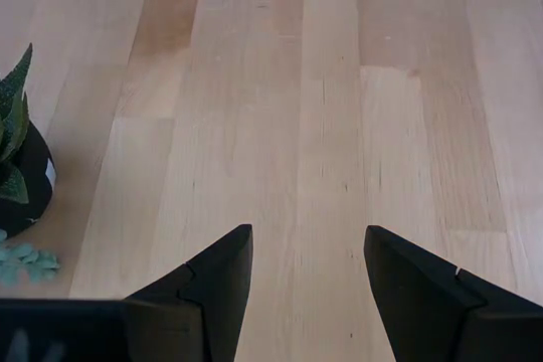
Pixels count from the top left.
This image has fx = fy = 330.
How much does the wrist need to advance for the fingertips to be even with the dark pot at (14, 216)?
approximately 7.4 cm
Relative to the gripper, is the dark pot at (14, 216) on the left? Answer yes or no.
yes
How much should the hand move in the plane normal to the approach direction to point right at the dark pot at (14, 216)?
16.2 cm to the left, 2.7 cm down
